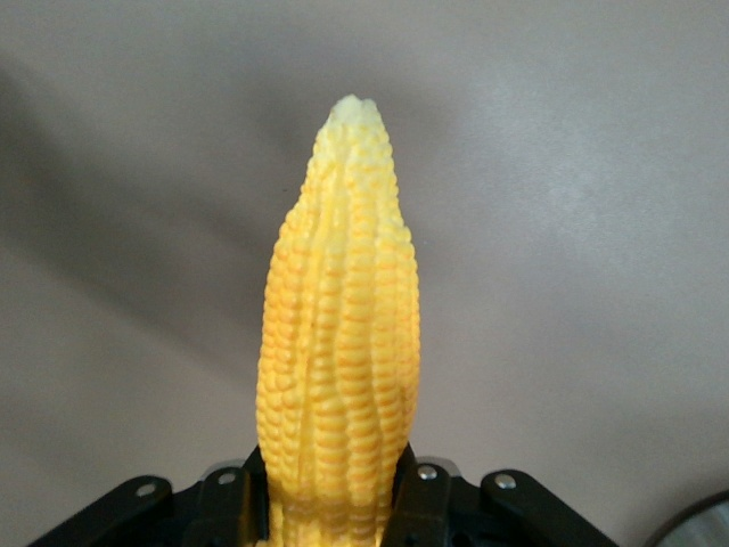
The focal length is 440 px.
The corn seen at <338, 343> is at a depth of 109 mm.
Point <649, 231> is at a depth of 273 mm.
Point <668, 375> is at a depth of 301 mm.
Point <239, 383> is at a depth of 355 mm.
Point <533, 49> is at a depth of 251 mm.
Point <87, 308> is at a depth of 354 mm.
